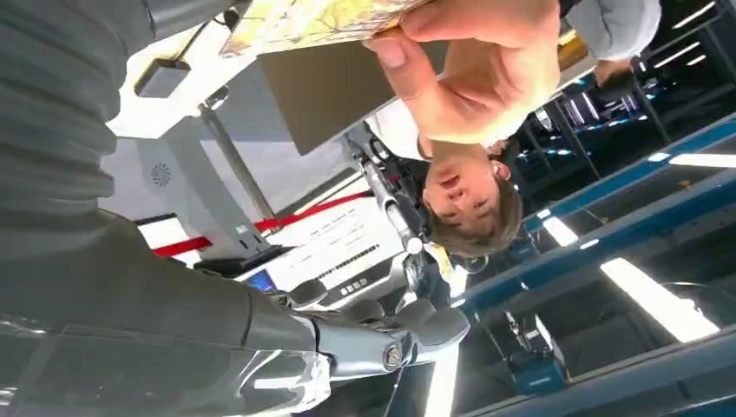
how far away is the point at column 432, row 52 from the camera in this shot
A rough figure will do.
0.3 m from the camera.
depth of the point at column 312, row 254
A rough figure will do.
7.1 m, roughly.
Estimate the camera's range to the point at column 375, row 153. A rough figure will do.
I'd say 2.2 m.
